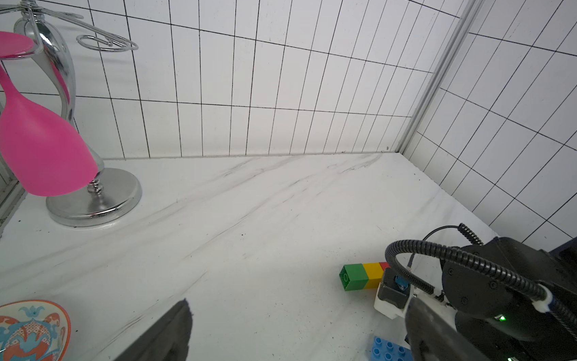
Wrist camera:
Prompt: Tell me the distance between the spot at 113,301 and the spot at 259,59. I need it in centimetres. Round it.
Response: 53

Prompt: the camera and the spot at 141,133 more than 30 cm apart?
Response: yes

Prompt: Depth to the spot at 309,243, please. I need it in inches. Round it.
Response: 19

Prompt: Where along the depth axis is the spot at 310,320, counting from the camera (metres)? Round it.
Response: 0.37

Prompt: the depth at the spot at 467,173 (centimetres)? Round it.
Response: 73

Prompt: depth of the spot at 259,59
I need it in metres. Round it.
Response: 0.56

